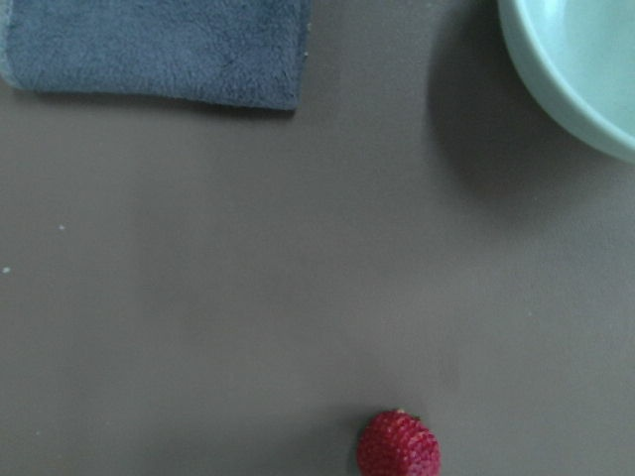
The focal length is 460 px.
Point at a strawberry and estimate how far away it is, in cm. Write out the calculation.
Position in the image: (398, 446)
Edge pixels: (358, 442), (437, 442)
Apparent size = 437 − 358 = 79 px
True size ≈ 3.0 cm
Depth = focal length × true size ÷ apparent size = 460 × 3.0 ÷ 79 = 17.5 cm
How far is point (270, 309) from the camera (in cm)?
19.3
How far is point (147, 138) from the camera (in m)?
0.195
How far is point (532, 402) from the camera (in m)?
0.187
